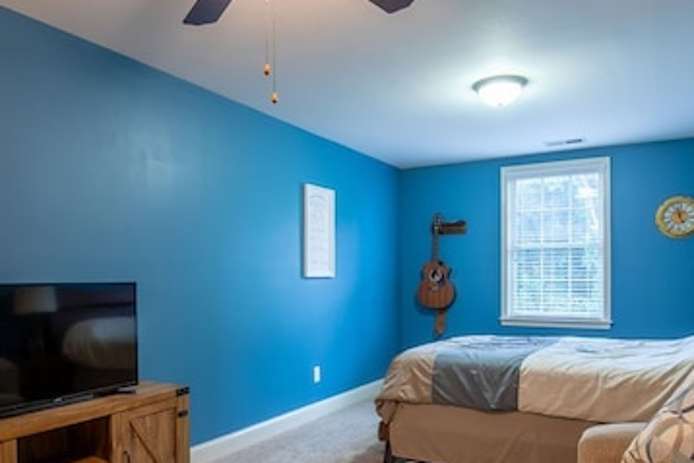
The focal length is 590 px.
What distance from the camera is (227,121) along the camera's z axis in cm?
401

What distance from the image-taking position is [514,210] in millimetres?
6064

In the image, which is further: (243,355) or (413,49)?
(243,355)

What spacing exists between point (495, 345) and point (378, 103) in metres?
1.87

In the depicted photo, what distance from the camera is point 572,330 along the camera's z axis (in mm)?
5735

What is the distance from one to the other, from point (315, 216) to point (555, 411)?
2.43m

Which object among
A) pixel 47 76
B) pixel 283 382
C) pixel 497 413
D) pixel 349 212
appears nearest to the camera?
pixel 47 76

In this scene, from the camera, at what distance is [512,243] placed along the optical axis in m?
6.03

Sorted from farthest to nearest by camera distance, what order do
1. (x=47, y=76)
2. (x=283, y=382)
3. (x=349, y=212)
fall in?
1. (x=349, y=212)
2. (x=283, y=382)
3. (x=47, y=76)

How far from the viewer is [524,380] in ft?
11.1

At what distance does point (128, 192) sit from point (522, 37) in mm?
2237

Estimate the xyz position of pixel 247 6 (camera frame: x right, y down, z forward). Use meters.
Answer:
(-0.45, -0.99, 2.70)

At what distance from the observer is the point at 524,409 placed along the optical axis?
11.0ft

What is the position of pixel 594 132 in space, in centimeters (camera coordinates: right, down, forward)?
(203, -79, 519)

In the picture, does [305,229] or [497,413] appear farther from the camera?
[305,229]

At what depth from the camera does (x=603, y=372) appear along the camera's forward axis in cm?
325

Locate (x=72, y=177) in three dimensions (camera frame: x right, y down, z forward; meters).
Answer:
(-1.41, -0.27, 2.92)

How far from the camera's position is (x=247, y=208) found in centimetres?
412

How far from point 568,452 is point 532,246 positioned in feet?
9.79

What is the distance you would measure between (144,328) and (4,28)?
64.7 inches

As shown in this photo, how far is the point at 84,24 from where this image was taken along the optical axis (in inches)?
112

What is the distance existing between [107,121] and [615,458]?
2.86 meters

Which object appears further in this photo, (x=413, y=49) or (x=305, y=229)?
(x=305, y=229)
